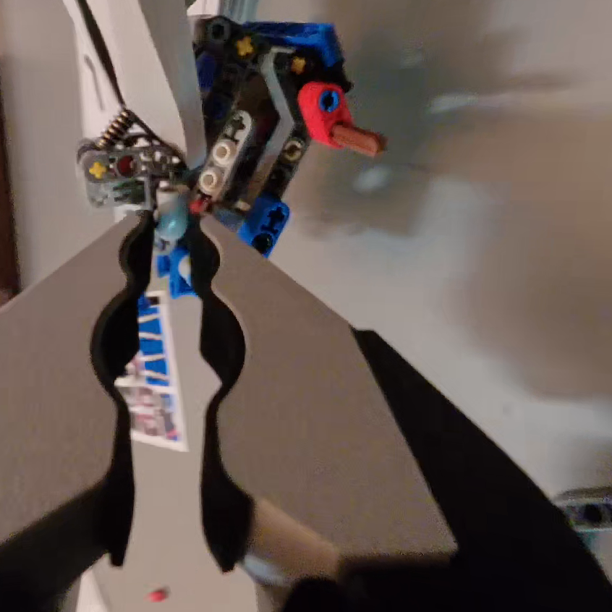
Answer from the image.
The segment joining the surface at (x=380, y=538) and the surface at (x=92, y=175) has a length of one hundred eleven millimetres.
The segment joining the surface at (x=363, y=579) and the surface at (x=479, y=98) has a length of one hundred thirty-eight millimetres.
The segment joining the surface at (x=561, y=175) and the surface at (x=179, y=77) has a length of ninety-six millimetres.
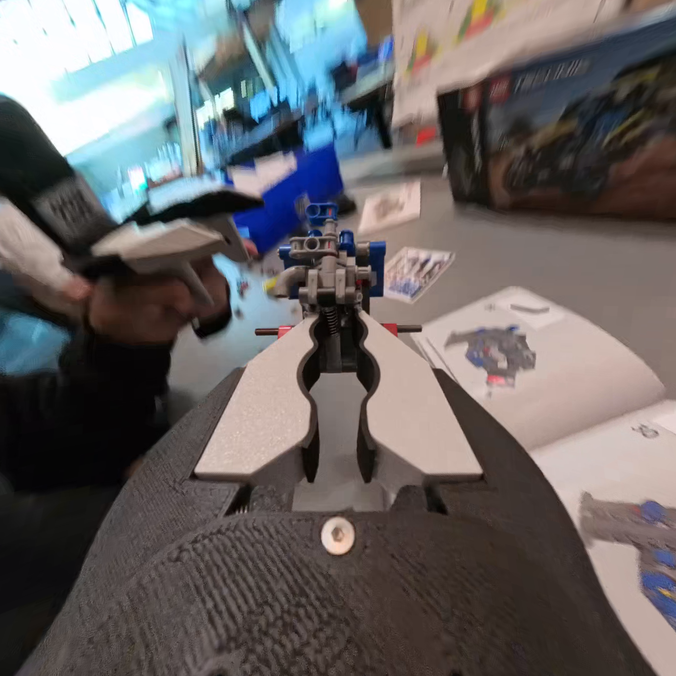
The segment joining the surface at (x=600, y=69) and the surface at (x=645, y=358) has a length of two hundred twenty millimetres.
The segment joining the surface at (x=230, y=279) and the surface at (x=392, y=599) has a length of five hundred ninety-nine millimetres.
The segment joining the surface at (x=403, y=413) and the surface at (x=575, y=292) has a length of two hundred forty-five millimetres.
